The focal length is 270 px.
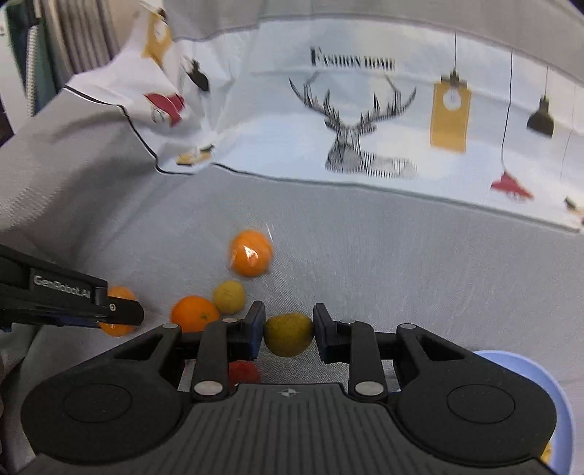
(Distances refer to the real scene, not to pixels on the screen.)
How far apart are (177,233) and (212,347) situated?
0.741ft

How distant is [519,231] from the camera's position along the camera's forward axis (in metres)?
0.238

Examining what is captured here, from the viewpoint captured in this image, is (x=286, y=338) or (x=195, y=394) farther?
(x=286, y=338)

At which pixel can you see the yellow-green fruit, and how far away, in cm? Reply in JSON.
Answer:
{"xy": [288, 334], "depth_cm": 12.1}

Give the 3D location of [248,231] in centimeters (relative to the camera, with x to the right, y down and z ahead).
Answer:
(-3.6, -1.2, 23.1)

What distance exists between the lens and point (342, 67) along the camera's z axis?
34.1 cm

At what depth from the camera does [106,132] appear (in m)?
0.257

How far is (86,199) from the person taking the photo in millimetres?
250

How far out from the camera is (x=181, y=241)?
27.0 cm

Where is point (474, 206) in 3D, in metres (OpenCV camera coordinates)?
(0.222, -0.046, 0.272)

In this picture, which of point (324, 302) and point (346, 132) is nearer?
point (324, 302)

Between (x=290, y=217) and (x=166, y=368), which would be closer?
(x=166, y=368)

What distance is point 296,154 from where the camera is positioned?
14.39 inches

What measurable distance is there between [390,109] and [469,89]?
0.444ft

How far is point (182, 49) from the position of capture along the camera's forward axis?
0.340 metres

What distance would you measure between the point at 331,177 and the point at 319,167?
0.090 feet

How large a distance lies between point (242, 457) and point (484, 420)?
0.164ft

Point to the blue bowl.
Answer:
(526, 369)

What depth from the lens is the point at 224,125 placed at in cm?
44.2
